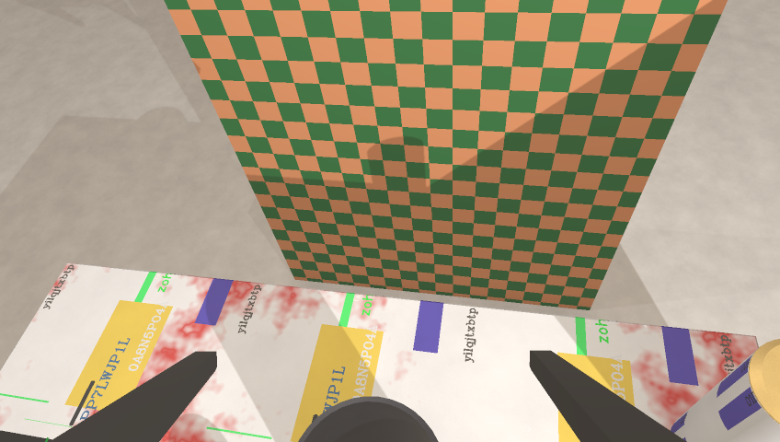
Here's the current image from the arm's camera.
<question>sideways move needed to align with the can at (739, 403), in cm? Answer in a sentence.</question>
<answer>I need to move sideways to line up with the can at (739, 403), and the move is 18.9 cm to the right.</answer>
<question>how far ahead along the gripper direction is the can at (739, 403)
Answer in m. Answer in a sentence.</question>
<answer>The forward offset of the can at (739, 403) from the gripper's fingertips along the approach axis is 0.118 m.</answer>
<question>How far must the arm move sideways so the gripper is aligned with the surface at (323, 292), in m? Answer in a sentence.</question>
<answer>Measured sideways from the fingers, the position of the surface at (323, 292) is 0.052 m to the left.</answer>
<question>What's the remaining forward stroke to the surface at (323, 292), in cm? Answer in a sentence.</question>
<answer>The fingertips would draw even with the surface at (323, 292) after a forward move of 31.7 cm.</answer>
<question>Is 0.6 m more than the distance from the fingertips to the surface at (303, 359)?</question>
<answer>Yes</answer>
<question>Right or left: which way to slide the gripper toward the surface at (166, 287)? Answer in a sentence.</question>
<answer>To center on the surface at (166, 287), the arm must translate left.</answer>
